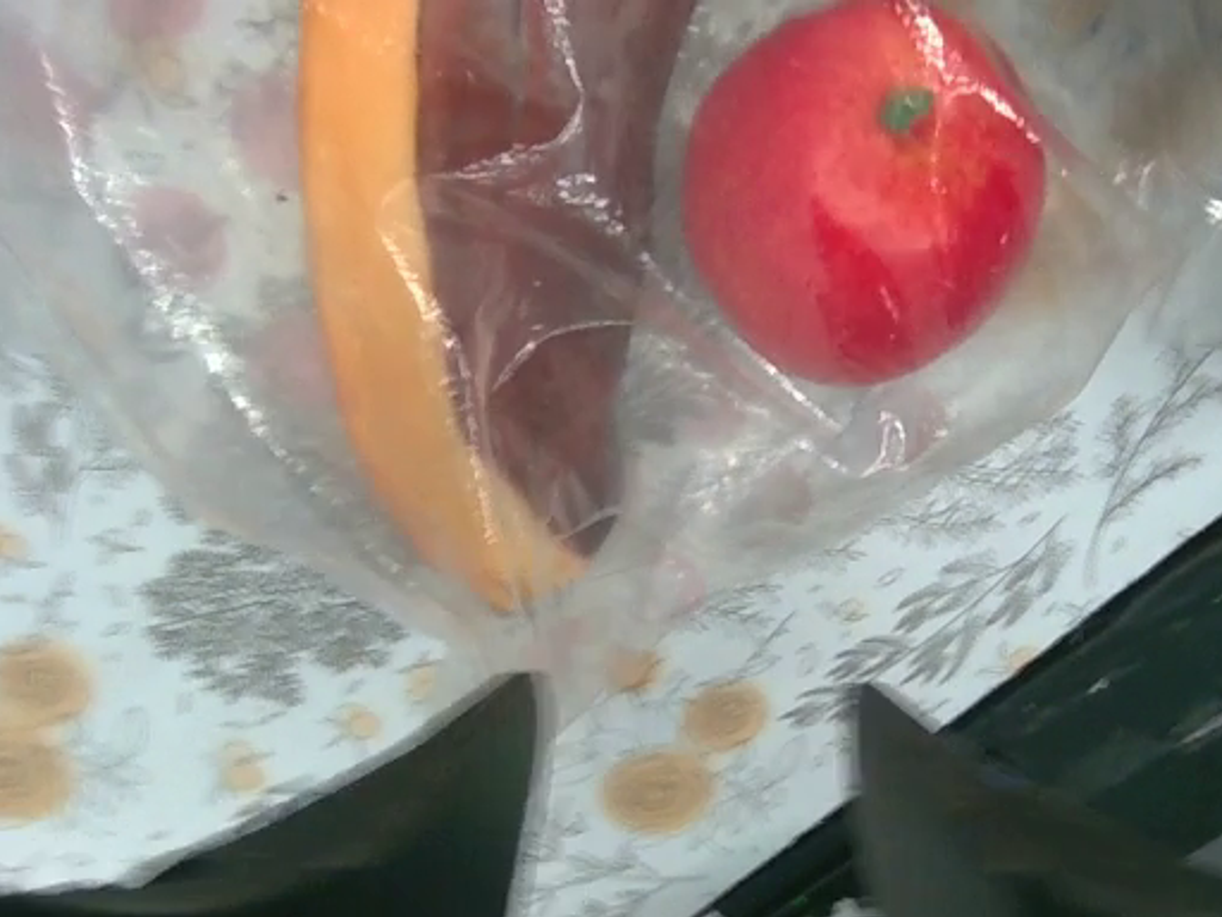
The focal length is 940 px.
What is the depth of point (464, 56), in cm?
20.2
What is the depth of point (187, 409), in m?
0.26
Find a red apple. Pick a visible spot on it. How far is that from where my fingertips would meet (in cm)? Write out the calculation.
Where the fingertips would meet: at (691, 695), depth ≈ 14.9 cm
Red apple: at (862, 192), depth ≈ 16.3 cm
Forward = object depth − fingertip depth = 16.3 − 14.9 = 1.4 cm
Right of the fingertips ≈ 3.0 cm
Down from the fingertips ≈ -8.6 cm
Straight-line distance = √(forward² + right² + down²) = √(1.4² + 3.0² + (-8.6)²) = 9.2 cm
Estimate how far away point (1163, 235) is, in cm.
25.6
